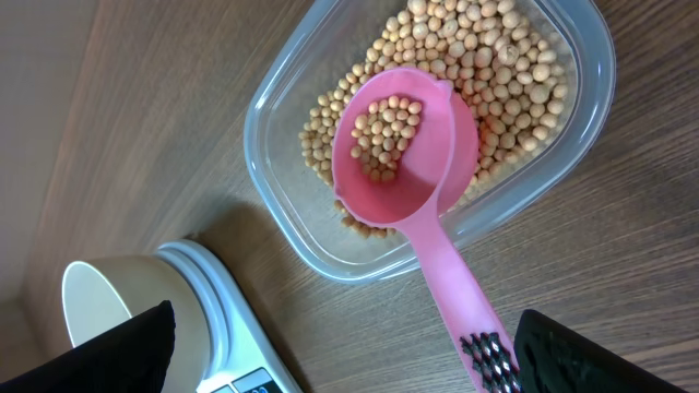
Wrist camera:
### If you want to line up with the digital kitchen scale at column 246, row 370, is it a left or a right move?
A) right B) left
B)

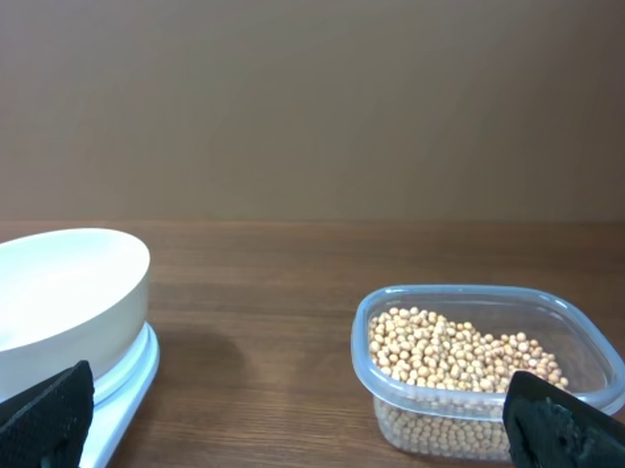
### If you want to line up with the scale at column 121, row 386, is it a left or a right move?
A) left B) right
A)

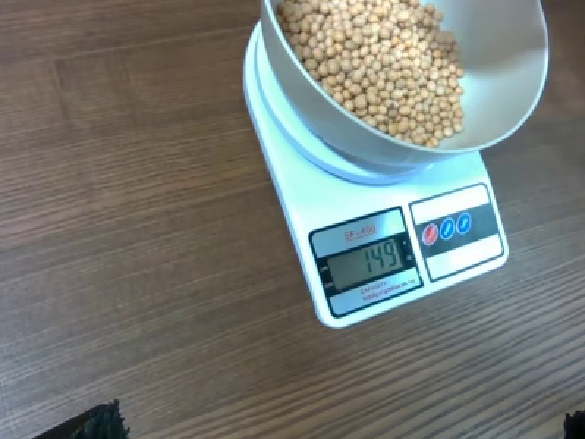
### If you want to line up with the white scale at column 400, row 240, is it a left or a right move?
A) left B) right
B)

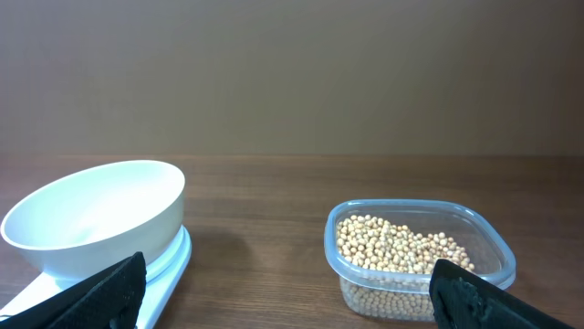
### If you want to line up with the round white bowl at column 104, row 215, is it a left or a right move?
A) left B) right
A)

